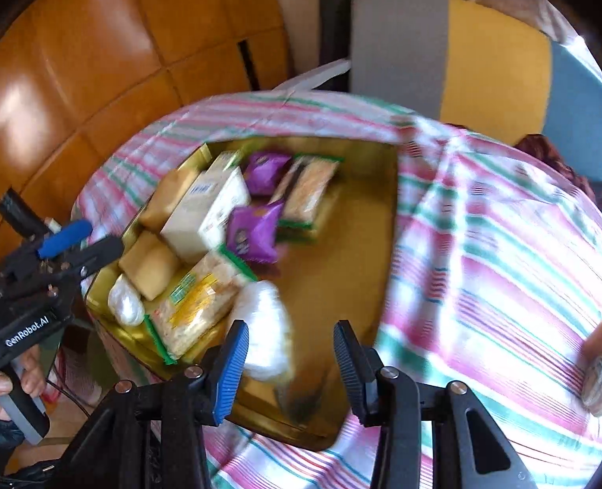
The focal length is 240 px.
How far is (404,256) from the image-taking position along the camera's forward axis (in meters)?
0.211

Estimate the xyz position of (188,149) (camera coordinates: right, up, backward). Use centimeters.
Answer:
(-22.7, 19.9, -43.3)

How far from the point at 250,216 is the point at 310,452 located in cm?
21.1

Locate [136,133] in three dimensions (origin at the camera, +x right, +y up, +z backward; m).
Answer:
(-0.602, 0.429, -0.679)

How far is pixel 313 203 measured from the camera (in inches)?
9.67

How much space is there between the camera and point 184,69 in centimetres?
70.3

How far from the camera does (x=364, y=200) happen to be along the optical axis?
0.266 meters

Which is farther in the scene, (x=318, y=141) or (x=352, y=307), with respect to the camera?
(x=318, y=141)

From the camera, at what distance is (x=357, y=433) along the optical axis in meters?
0.135

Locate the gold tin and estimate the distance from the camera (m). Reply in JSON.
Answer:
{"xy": [335, 285], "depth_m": 0.210}

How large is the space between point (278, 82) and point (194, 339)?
4.435 ft

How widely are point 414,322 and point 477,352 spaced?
0.067 m

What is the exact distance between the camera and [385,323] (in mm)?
181

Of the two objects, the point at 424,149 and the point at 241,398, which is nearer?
the point at 241,398

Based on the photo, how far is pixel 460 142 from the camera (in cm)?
31.7

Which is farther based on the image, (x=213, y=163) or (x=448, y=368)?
(x=213, y=163)

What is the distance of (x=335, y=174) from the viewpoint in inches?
11.55

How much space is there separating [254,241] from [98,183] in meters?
0.597
